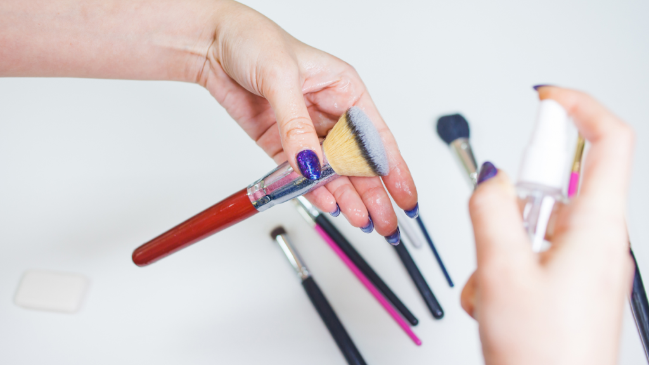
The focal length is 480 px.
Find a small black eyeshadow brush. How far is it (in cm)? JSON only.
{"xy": [353, 255], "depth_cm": 34.2}
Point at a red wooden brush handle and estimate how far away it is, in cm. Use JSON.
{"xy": [196, 228], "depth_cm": 27.7}
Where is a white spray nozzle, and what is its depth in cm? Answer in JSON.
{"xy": [547, 147], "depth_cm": 17.2}
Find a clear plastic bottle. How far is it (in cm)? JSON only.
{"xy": [543, 172], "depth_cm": 17.1}
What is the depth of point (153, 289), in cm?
34.7
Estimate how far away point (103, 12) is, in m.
0.33
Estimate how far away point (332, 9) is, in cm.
46.9
